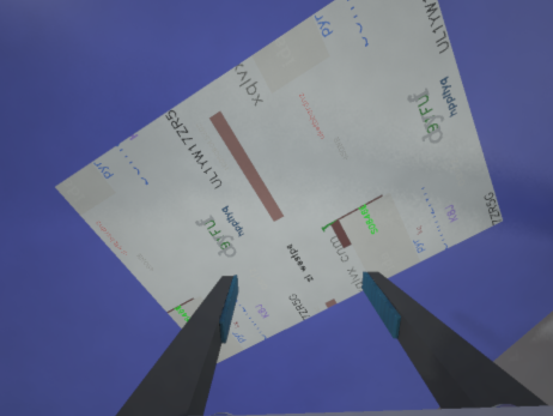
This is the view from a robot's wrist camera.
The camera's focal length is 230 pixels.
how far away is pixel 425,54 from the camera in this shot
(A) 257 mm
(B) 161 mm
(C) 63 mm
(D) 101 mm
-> B
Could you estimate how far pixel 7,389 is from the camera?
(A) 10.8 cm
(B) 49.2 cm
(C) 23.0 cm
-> C
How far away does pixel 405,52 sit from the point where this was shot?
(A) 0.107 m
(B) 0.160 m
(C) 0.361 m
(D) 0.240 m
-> B
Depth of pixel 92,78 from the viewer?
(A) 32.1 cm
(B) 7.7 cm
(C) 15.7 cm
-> C
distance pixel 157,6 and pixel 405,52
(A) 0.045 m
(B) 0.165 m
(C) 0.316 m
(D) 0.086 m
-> B
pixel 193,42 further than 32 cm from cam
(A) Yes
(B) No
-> B
